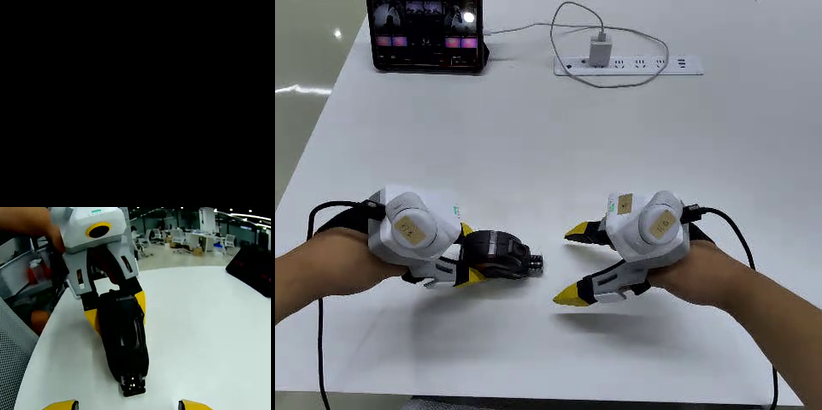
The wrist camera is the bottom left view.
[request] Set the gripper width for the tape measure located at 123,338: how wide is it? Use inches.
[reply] Approximately 1.8in
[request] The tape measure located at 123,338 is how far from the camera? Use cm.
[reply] Approximately 15.4cm
